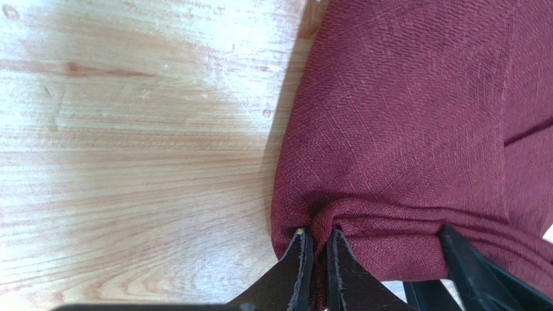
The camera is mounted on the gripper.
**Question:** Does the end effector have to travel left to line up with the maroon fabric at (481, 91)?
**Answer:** nope

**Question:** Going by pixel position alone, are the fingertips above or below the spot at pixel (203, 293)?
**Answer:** above

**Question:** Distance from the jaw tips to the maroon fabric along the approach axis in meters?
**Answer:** 0.057

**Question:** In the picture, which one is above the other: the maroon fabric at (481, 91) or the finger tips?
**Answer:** the maroon fabric at (481, 91)

